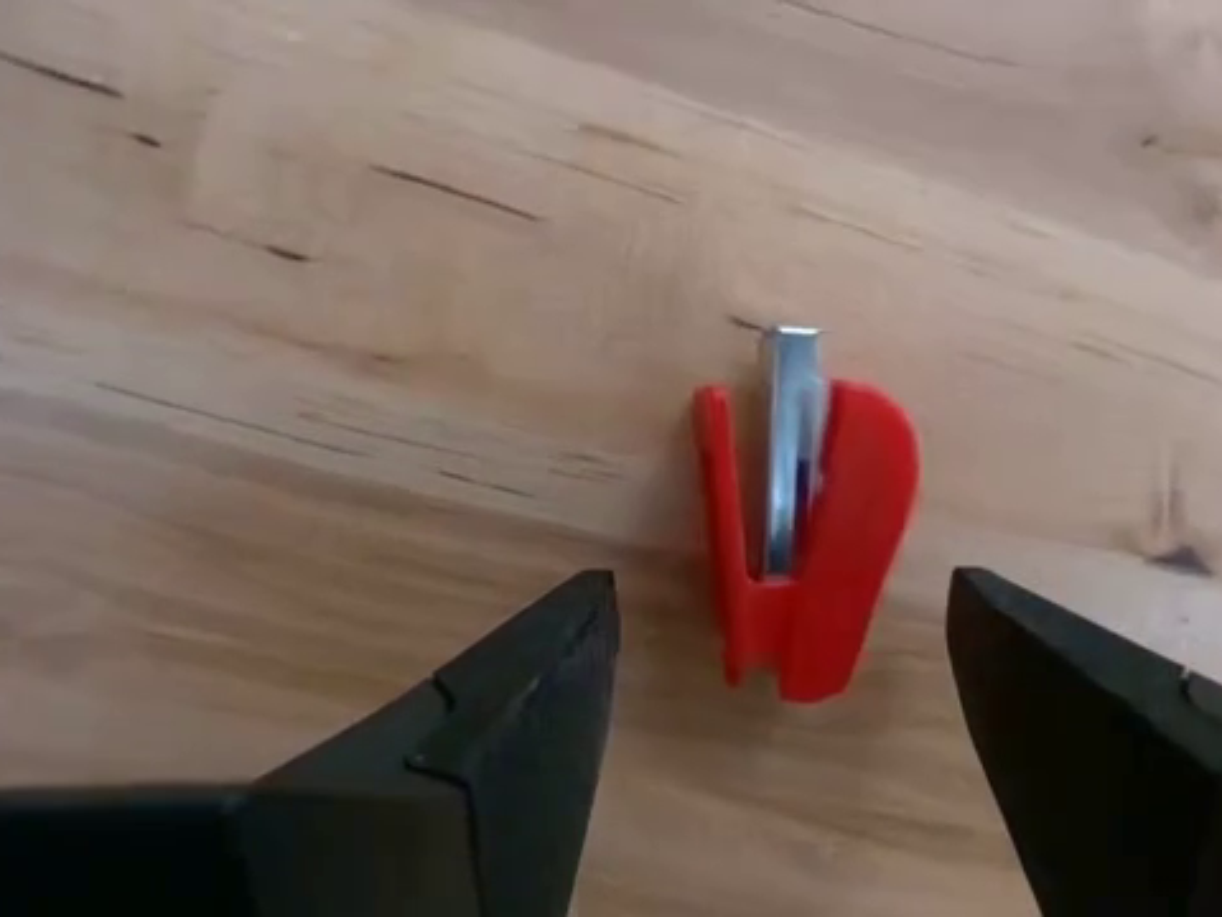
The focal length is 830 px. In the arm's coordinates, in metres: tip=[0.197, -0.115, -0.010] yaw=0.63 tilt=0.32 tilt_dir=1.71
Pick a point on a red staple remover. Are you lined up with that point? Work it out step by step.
Red staple remover: at (843, 457)
Going straight down, the gripper lands at: (798, 601)
Gap right in the picture ≈ 0.005 m
Gap up in the picture ≈ 0.019 m
Picture right, in the arm's axes = (cos(yaw), sin(yaw)) = (cos(0.63), sin(0.63)) = (0.808, 0.589)
Picture up, in the arm's axes = (-sin(yaw), cos(yaw)) = (-0.589, 0.808)
Move = gap right × picture right + gap up × picture up = 0.005 × (0.808, 0.589) + 0.019 × (-0.589, 0.808) = (-0.007, 0.018) m
New position = tip + move = (0.197, -0.115) + (-0.007, 0.018) = (0.190, -0.097) m
Length of the move = √((-0.007)² + 0.018²) = 0.019 m
Lined up (within 0.02 m)? 0.019 < 0.02, so yes
